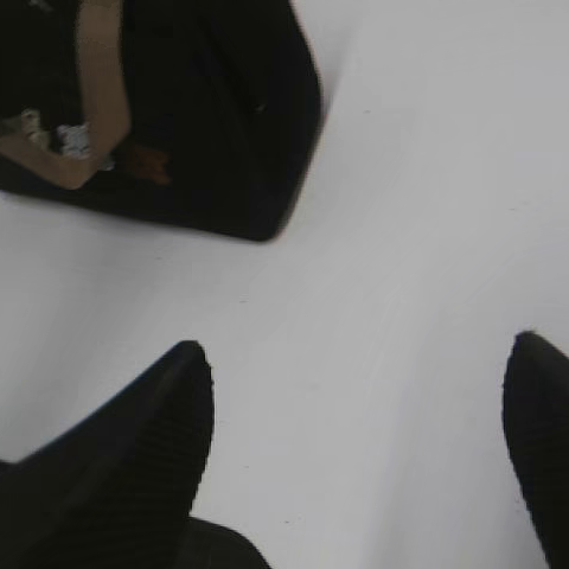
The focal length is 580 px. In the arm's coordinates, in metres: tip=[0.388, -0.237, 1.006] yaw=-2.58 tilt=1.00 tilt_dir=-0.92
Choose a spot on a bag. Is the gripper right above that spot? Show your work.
Bag: at (222, 129)
Spot straight below the gripper: (412, 535)
Gap right in the image ≈ -0.101 m
Gap up in the image ≈ 0.227 m
Image right, in the arm's axes = (cos(yaw), sin(yaw)) = (cos(-2.58), sin(-2.58)) = (-0.846, -0.533)
Image up, in the arm's axes = (-sin(yaw), cos(yaw)) = (0.533, -0.846)
Move = gap right * image right + gap up * image up = -0.101 * (-0.846, -0.533) + 0.227 * (0.533, -0.846) = (0.206, -0.138) m
Target = tip + move = (0.388, -0.237) + (0.206, -0.138) = (0.594, -0.375) m
Length of the move = sqrt(0.206^2 + (-0.138)^2) = 0.248 m
Lined up (within 0.02 m)? 0.248 >= 0.02, so no
